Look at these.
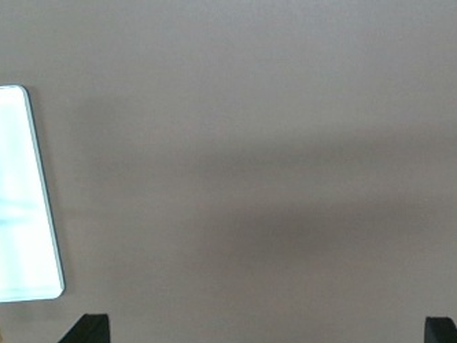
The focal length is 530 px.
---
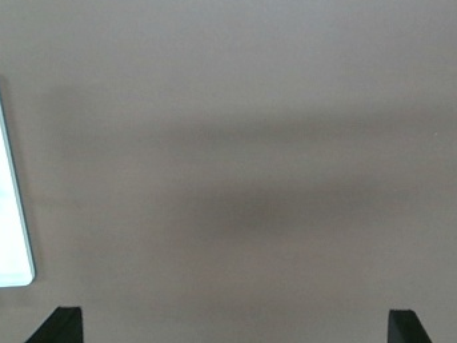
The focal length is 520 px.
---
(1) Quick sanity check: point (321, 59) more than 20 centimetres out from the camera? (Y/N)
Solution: Y
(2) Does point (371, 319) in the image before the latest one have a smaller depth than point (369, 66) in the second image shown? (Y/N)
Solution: N
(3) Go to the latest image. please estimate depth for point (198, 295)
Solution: 59.5 centimetres
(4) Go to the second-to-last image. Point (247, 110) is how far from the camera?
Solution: 54.7 centimetres
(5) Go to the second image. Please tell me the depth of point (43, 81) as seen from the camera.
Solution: 54.1 centimetres
